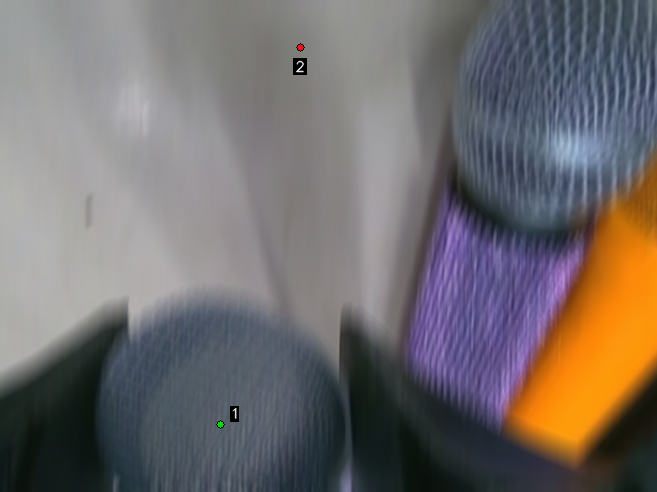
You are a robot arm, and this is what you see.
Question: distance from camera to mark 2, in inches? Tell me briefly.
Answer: 6.9 inches from the camera.

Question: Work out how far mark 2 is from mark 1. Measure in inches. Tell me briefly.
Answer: Around 4.4 inches, point to point.

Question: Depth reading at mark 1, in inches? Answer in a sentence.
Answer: The depth is 4.1 inches.

